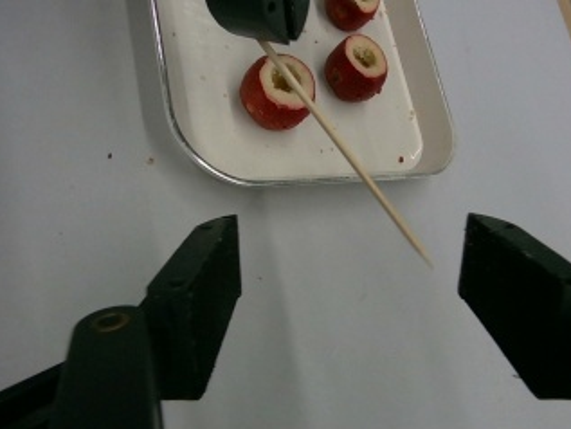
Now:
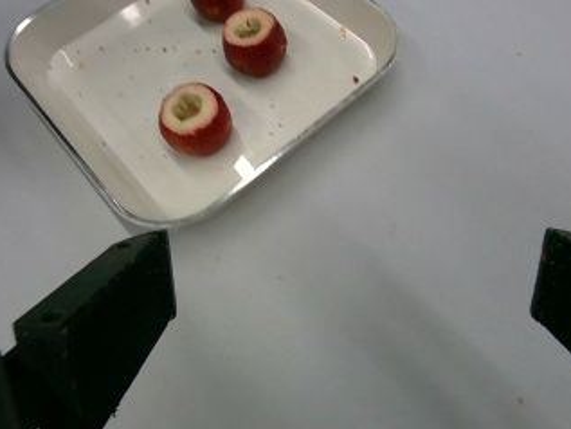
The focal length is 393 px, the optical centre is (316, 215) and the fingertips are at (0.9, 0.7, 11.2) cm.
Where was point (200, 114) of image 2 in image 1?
[293, 95]
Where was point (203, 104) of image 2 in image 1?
[300, 89]
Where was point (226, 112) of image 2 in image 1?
[308, 109]
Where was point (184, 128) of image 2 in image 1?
[274, 96]
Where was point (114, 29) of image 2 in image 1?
out of view
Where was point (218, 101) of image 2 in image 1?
[312, 98]
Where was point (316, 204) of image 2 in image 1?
[318, 237]
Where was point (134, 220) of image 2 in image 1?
[178, 138]
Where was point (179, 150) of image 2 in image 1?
[245, 104]
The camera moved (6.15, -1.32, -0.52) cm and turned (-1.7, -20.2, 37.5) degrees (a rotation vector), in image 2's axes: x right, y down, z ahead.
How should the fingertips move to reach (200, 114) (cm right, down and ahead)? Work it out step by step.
Match in image 1: (293, 95)
Lens distortion: small
Without the rotation = (293, 95) rotated by (1.7, 20.2, -37.5) degrees = (350, 77)
Disparity in x = 350 - 200 = 150 px
Pixels from centre = 350 - 316 = 34 px
Depth = (focal length · move right - pixels from centre · move ahead) / disparity = (393 · 6.15 - 34 · (-0.52)) / 150 = (2416.95 - (-17.68)) / 150 = 2434.63 / 150 = 16.2 cm
Right of the camera = (x - centre x) · depth / focal length = (200 - 316) · 16.2 / 393 = -4.8 cm
Down from the camera = (y - centre y) · depth / focal length = (114 - 215) · 16.2 / 393 = -4.2 cm
From the fingertips = (right, down, depth) - fingertips = (-4.8, -4.2, 16.2) - (0.9, 0.7, 11.2) = (-5.7, -4.9, 5.0) cm
Between the fingers? no
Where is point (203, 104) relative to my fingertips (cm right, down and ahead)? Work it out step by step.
Match in image 1: (300, 89)
Lens distortion: small
Without the rotation = (300, 89) rotated by (1.7, 20.2, -37.5) degrees = (352, 67)
Disparity in x = 352 - 203 = 149 px
Pixels from centre = 352 - 316 = 36 px
Depth = (focal length · move right - pixels from centre · move ahead) / disparity = (393 · 6.15 - 36 · (-0.52)) / 149 = (2416.95 - (-18.72)) / 149 = 2435.67 / 149 = 16.3 cm
Right of the camera = (x - centre x) · depth / focal length = (203 - 316) · 16.3 / 393 = -4.7 cm
Down from the camera = (y - centre y) · depth / focal length = (104 - 215) · 16.3 / 393 = -4.6 cm
From the fingertips = (right, down, depth) - fingertips = (-4.7, -4.6, 16.3) - (0.9, 0.7, 11.2) = (-5.6, -5.3, 5.1) cm
Between the fingers? no
